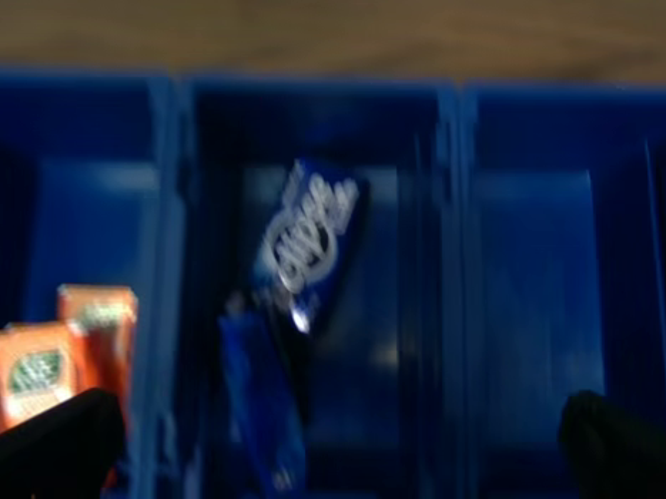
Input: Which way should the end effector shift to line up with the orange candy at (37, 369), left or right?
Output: Left, judging by the image.
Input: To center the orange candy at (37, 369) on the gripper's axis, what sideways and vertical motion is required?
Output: The gripper should go 12.0 centimeters left and 5.1 centimeters down.
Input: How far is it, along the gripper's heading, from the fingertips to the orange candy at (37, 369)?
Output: Roughly 5.8 centimeters.
